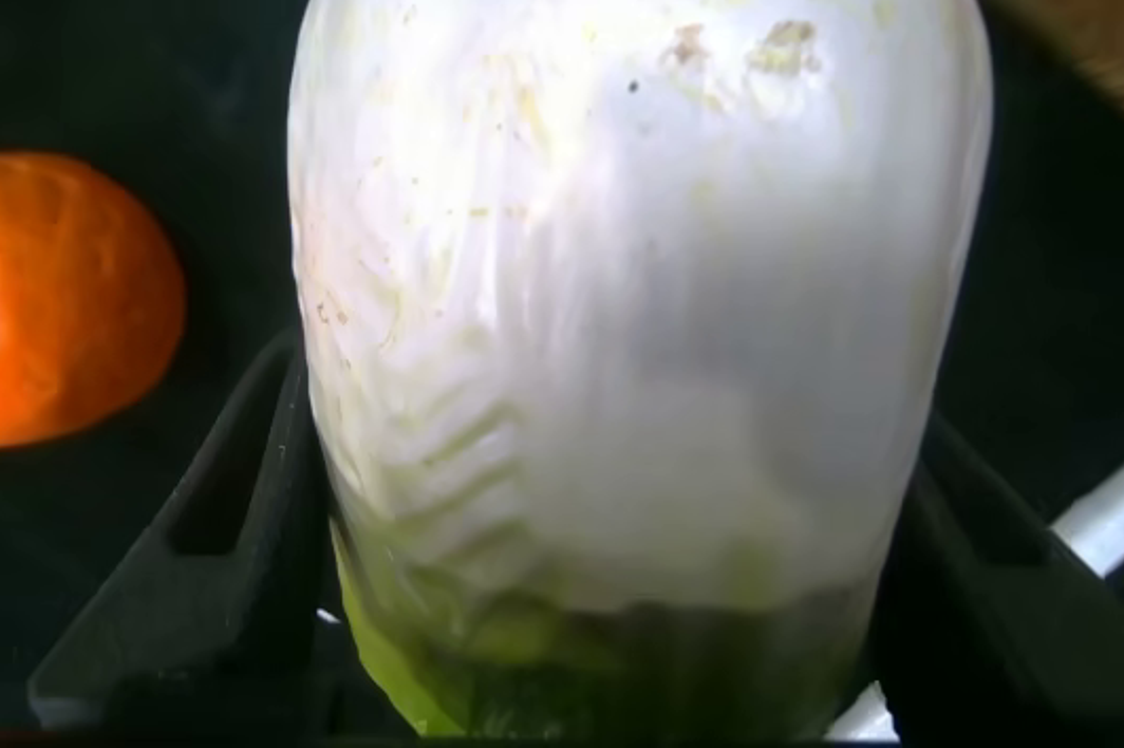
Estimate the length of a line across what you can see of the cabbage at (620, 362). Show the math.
Physical size: about 7.2 cm
Endpoints: (307, 362), (939, 362)
Apparent size = 939 - 307 = 632 px
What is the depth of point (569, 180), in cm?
6.3
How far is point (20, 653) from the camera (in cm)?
26.3
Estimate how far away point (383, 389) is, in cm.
7.5
